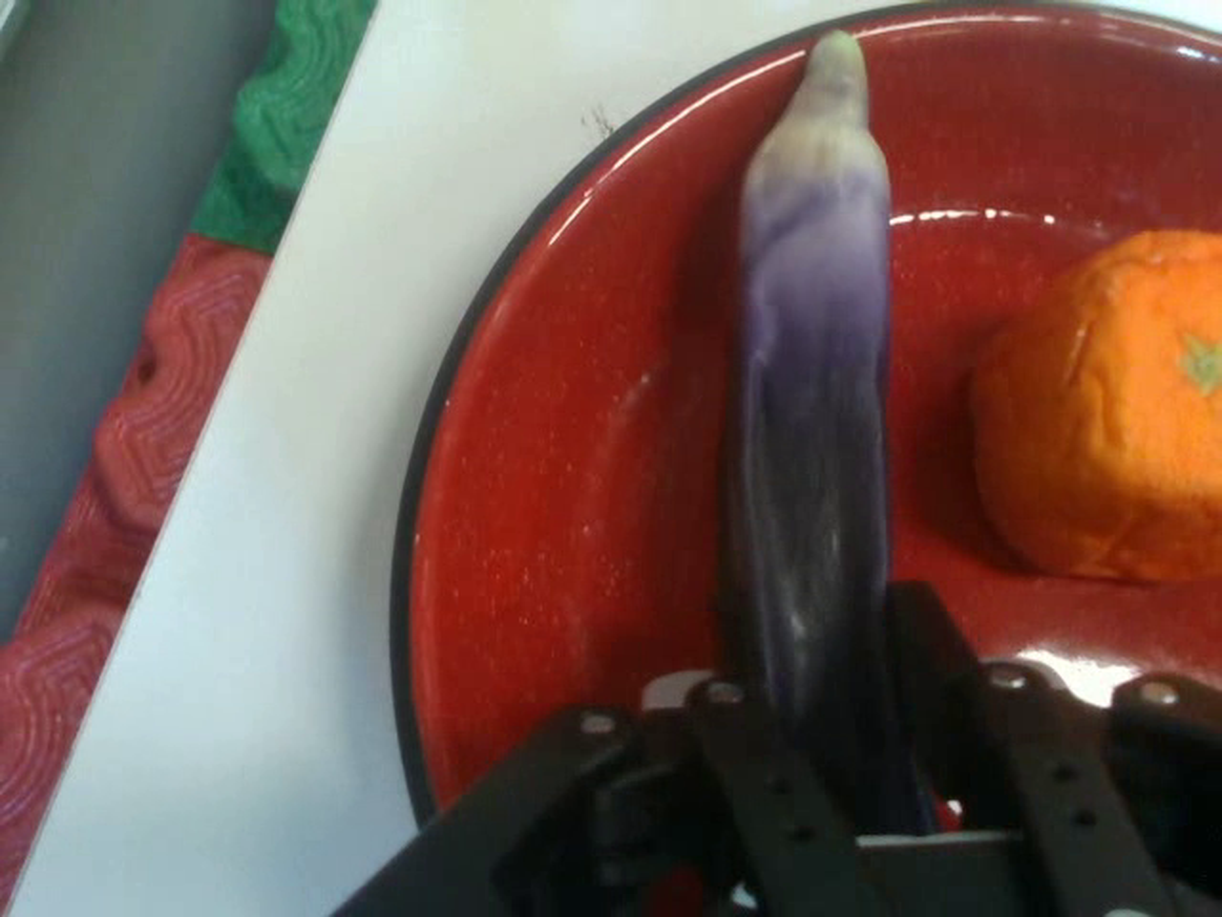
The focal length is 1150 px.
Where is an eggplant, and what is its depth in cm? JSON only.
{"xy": [808, 449], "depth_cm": 18.3}
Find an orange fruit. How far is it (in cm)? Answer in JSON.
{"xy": [1096, 392], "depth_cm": 20.0}
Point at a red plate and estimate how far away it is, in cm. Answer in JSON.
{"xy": [1045, 132], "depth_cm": 25.1}
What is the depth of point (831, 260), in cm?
19.2
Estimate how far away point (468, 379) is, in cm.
21.3
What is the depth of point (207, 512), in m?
0.237
